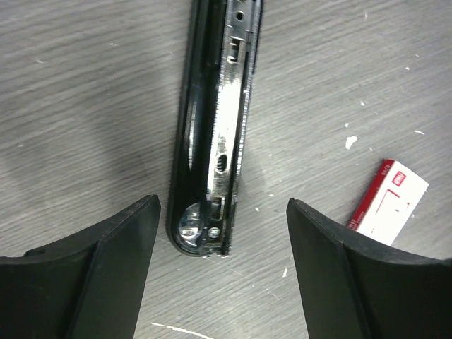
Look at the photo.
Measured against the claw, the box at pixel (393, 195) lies right.
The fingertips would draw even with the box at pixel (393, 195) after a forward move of 1.3 inches.
